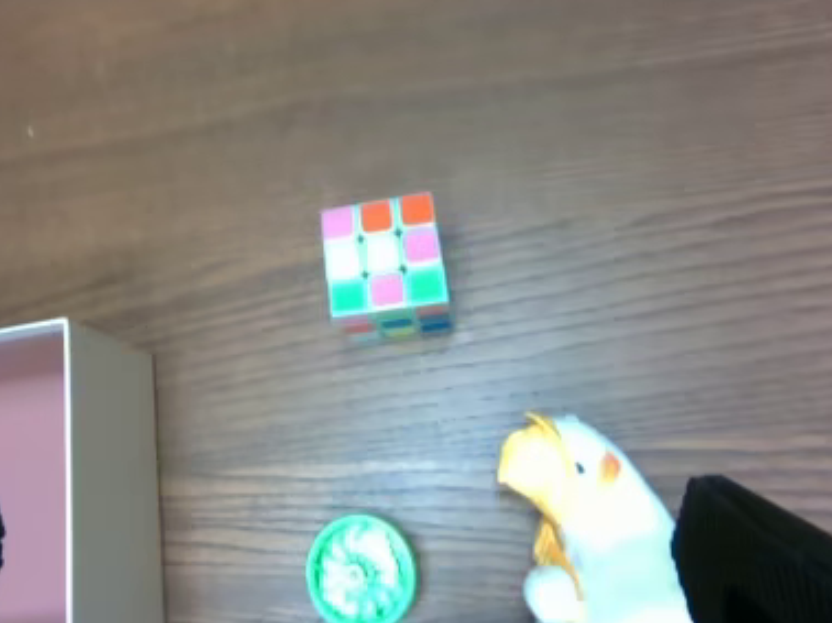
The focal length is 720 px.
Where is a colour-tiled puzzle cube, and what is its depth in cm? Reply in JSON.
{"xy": [388, 282], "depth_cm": 33.6}
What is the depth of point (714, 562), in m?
0.085
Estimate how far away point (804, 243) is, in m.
0.355
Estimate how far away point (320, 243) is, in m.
0.412
